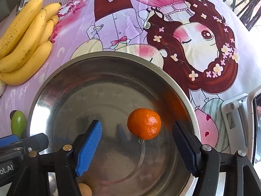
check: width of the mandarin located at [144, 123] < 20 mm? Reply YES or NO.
NO

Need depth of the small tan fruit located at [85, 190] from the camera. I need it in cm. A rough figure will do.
Around 13 cm

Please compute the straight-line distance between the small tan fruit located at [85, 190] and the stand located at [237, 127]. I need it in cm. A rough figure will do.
Around 23 cm

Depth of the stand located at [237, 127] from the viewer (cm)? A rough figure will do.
Around 13 cm

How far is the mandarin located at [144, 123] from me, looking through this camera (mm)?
Around 126 mm

